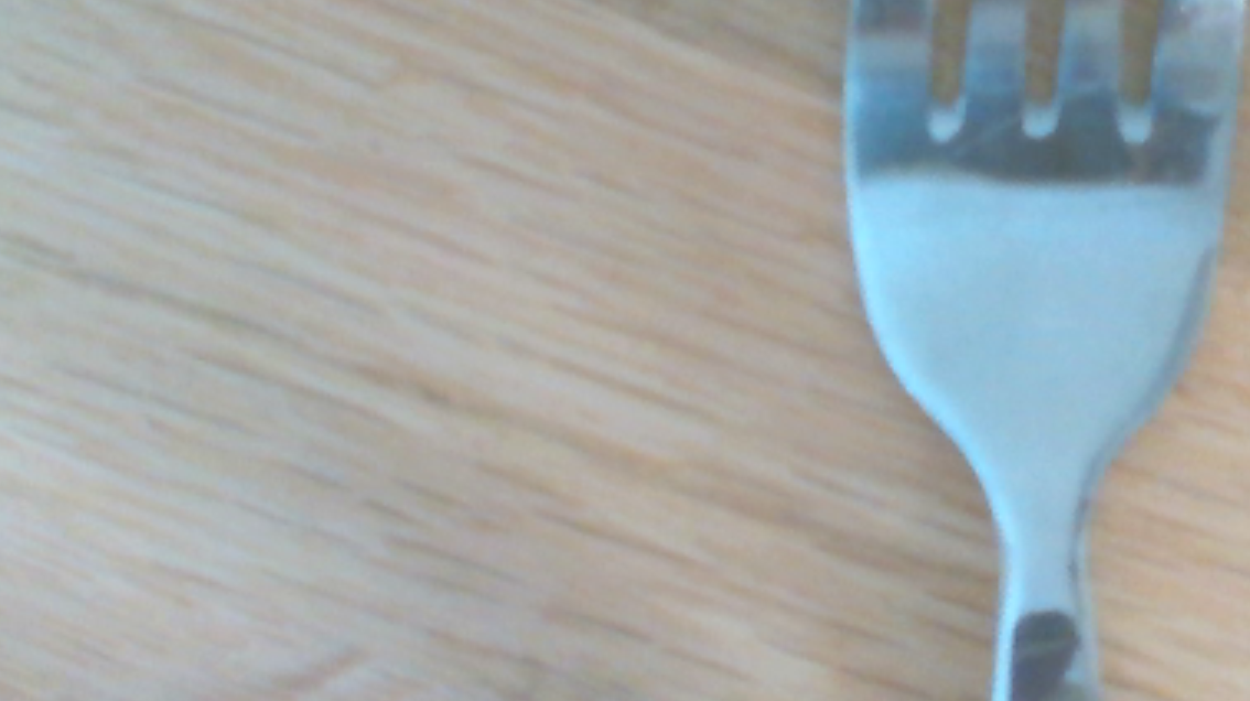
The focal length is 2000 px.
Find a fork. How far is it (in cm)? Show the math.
Pixel: (1053, 259)
Edge pixels: (867, 316), (1193, 347)
Size in pixels = √((1193 − 867)² + (347 − 316)²) = 327 px
True size ≈ 2.2 cm
Depth = focal length × true size / size in pixels = 2000 × 2.2 / 327 = 13.5 cm
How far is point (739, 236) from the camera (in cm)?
14.1
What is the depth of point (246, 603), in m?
0.141
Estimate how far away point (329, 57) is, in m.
0.141
